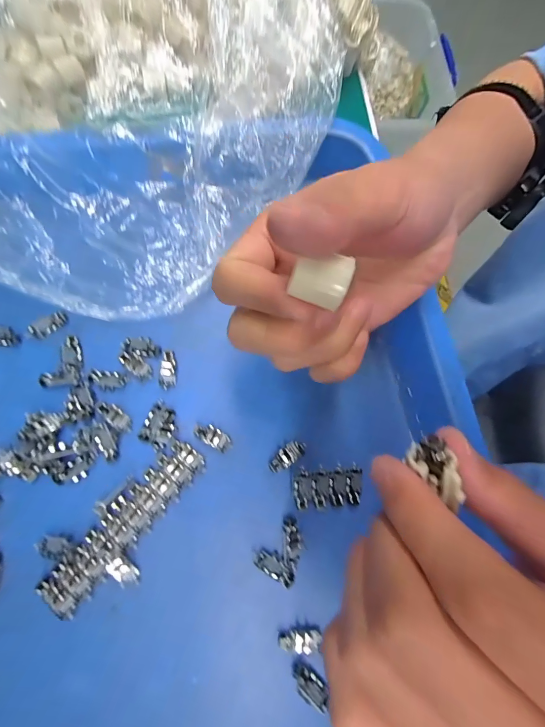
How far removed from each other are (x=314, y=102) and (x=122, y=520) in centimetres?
31.1

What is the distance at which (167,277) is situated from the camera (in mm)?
241

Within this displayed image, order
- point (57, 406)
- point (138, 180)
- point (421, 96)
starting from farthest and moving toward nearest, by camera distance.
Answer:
point (421, 96) > point (138, 180) > point (57, 406)

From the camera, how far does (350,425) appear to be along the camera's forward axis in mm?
231

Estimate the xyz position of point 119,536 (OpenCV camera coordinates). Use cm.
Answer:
(-8.7, 9.8, 18.9)

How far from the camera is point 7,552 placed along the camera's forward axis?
0.614ft

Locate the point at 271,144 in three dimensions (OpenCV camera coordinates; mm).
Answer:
(-1, -163, 248)

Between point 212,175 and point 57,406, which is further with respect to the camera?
point 212,175

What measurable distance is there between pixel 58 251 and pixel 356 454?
0.840 feet

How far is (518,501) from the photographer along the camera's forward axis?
106 millimetres

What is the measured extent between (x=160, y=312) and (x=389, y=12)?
4.225ft

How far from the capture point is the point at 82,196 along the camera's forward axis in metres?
0.254

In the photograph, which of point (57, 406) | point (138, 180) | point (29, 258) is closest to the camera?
point (57, 406)

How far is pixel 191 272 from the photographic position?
24.5cm

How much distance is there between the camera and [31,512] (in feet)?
0.636

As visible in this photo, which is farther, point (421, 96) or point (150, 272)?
point (421, 96)

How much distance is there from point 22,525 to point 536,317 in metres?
0.342

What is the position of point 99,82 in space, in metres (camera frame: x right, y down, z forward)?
(-0.141, -0.229, 0.271)

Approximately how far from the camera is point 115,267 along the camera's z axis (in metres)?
0.238

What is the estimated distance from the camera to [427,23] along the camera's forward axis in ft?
3.150

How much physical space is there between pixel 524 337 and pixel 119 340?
274 millimetres

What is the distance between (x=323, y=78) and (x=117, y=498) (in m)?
0.311
